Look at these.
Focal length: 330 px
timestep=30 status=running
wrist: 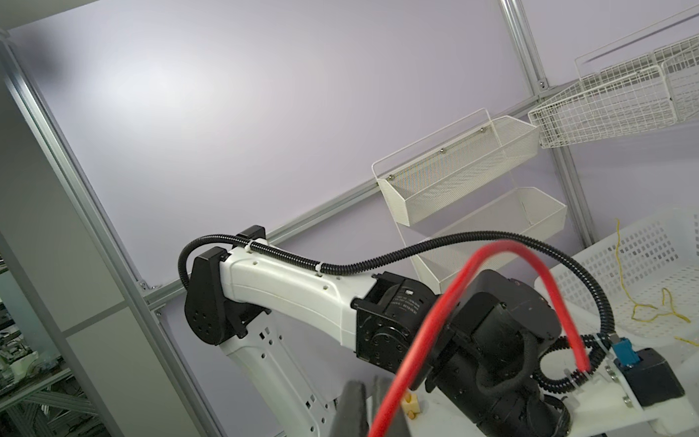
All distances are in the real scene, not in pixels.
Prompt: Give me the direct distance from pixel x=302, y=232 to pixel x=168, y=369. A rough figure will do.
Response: Around 37 centimetres.

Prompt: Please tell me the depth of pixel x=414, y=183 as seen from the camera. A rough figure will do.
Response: 77 centimetres, roughly.

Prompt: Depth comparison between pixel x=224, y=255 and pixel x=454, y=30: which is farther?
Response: Probably pixel x=454, y=30.

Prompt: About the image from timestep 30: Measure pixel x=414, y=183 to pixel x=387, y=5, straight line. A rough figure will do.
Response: About 39 centimetres apart.

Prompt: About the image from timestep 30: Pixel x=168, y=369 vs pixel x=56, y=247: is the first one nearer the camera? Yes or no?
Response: Yes

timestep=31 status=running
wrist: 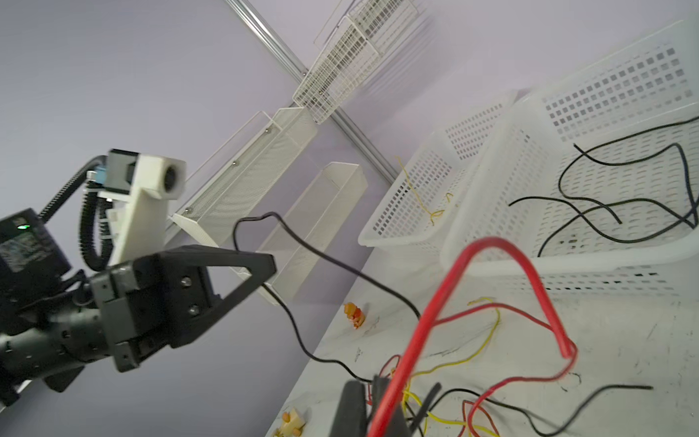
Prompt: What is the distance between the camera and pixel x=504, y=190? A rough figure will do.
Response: It's roughly 49 centimetres from the lens.

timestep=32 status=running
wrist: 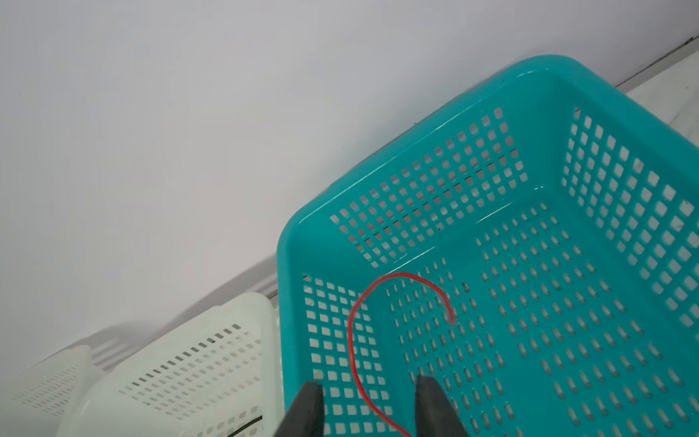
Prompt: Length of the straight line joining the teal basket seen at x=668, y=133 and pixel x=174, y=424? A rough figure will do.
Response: My estimate is 49 centimetres.

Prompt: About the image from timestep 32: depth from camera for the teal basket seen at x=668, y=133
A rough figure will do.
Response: Roughly 16 centimetres from the viewpoint.

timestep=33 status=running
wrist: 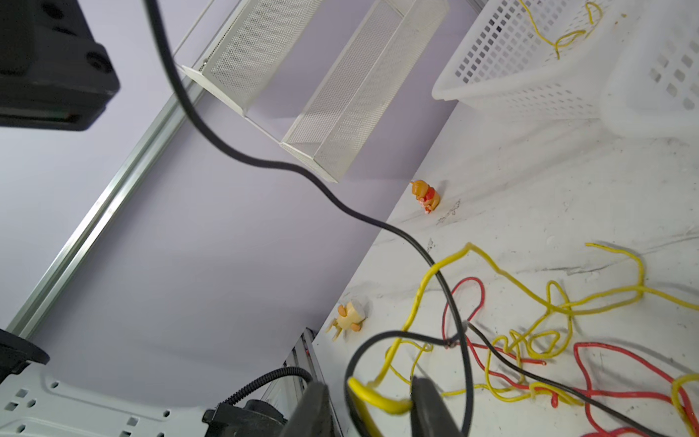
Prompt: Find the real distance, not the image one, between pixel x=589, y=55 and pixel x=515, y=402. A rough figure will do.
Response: Roughly 25 centimetres in a straight line.

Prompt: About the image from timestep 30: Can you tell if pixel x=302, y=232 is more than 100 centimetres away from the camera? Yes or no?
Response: No

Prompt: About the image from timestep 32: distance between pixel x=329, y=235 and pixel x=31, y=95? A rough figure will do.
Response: I'd say 22 centimetres.

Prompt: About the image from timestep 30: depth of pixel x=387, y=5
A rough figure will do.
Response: That's 74 centimetres.

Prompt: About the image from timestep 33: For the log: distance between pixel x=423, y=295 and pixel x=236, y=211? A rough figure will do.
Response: I'd say 36 centimetres.

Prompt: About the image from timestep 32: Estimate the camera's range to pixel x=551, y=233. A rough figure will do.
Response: 27 centimetres, roughly.

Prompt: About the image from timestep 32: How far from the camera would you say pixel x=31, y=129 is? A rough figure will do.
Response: I'd estimate 24 centimetres.

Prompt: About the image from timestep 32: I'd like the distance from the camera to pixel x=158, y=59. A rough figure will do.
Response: Depth: 23 centimetres.

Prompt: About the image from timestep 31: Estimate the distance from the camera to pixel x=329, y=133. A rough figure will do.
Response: It's roughly 93 centimetres from the lens.

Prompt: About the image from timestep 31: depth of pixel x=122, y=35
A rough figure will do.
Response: Somewhere near 72 centimetres.

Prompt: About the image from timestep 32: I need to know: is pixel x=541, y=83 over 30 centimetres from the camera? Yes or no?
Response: No

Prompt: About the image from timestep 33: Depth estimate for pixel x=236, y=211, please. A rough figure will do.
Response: 60 centimetres, roughly.

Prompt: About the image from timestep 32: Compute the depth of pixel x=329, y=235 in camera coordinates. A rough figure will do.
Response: 31 centimetres or so.

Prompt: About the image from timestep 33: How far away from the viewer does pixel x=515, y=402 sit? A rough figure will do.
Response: It's 26 centimetres away.

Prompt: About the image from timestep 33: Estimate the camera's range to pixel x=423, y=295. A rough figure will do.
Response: It's about 42 centimetres away.

